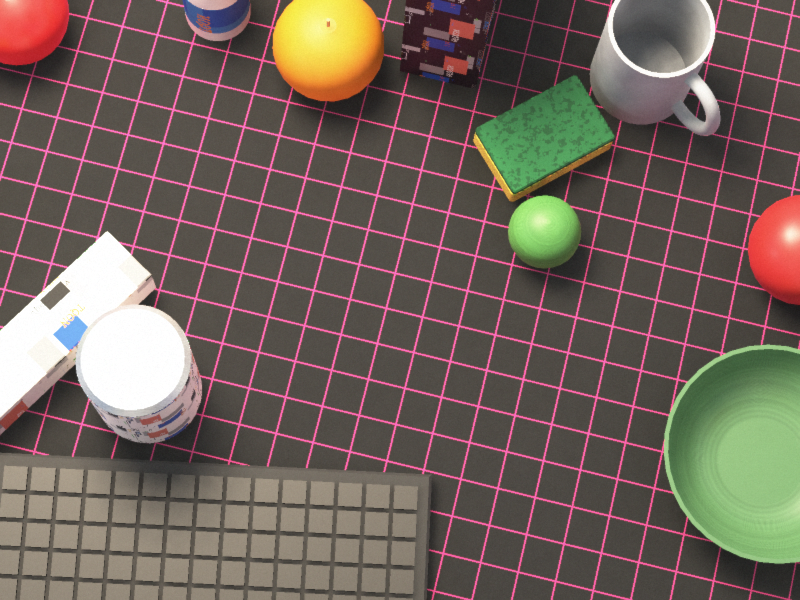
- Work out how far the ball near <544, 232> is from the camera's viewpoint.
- 1.30 meters
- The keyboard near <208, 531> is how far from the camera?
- 1.28 meters
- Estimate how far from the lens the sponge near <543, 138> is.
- 1.34 meters
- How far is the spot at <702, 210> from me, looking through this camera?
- 1.36 meters
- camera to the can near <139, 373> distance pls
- 1.21 meters
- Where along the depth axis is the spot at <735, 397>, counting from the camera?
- 1.32 meters
